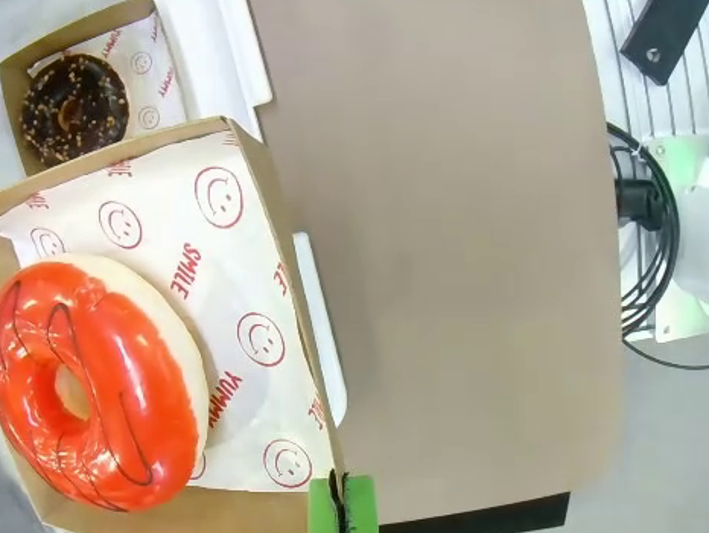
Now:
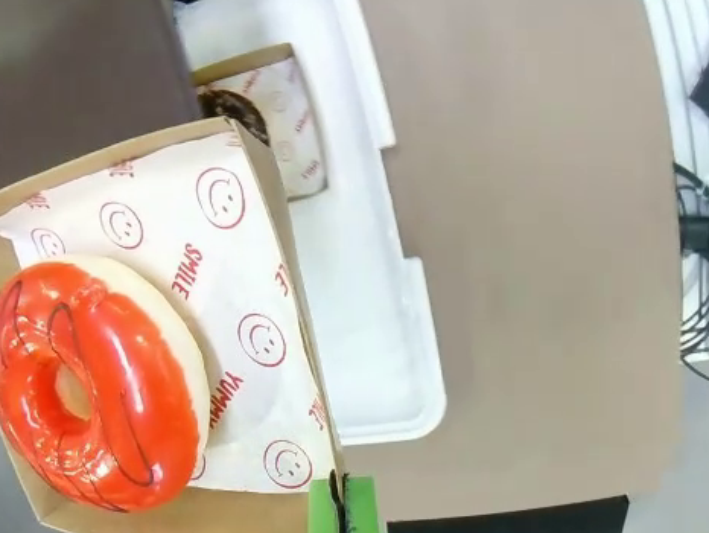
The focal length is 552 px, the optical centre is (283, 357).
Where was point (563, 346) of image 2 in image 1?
[484, 328]
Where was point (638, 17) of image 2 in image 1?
out of view
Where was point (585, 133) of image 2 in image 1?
[499, 83]
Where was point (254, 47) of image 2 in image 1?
[112, 2]
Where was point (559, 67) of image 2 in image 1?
[466, 10]
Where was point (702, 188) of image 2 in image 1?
[638, 148]
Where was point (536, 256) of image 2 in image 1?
[446, 226]
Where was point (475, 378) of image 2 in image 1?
[383, 369]
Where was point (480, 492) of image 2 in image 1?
[398, 498]
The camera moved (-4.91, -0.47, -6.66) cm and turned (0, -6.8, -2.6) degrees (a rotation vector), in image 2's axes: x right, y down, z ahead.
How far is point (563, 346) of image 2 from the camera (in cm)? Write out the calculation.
In image 1: (484, 328)
Lens distortion: too large to triangulate
Depth ≈ 50.0 cm
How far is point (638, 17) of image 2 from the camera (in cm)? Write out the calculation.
In image 1: out of view, so can't triangulate
Depth ≈ 35.8 cm
